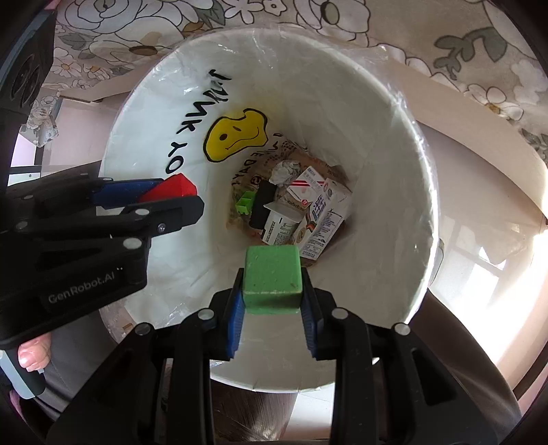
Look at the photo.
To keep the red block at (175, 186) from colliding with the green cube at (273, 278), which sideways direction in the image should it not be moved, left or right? right
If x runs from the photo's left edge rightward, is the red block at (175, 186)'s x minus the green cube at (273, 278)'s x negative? yes
